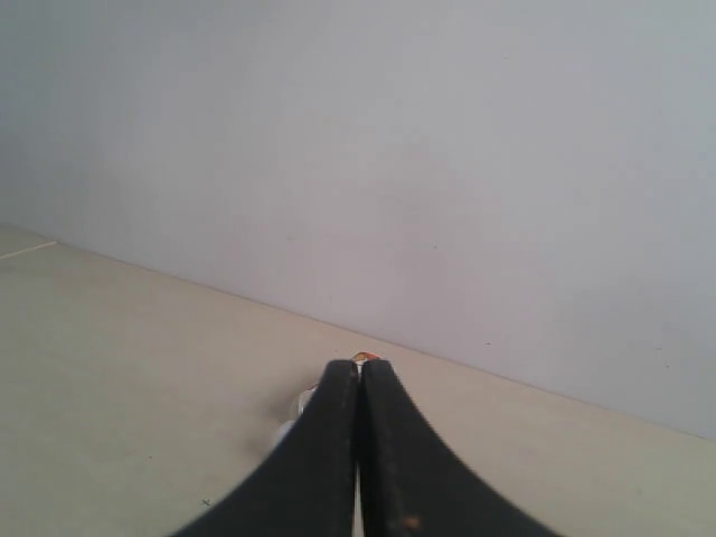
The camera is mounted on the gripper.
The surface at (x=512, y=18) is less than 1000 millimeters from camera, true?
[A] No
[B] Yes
[B] Yes
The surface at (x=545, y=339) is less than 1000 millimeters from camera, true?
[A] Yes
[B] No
[A] Yes
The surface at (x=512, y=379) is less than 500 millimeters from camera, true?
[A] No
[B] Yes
[A] No
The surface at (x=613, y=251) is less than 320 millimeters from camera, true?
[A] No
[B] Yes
[A] No
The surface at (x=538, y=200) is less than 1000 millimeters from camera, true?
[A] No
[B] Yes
[B] Yes
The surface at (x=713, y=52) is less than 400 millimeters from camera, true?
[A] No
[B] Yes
[A] No
